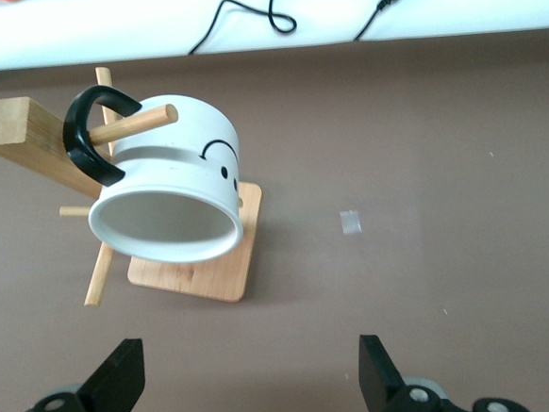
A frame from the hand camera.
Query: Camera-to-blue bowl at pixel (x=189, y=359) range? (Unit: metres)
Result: I can't see the blue bowl here.
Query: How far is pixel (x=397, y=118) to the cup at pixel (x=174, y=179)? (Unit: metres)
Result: I get 0.406 metres.
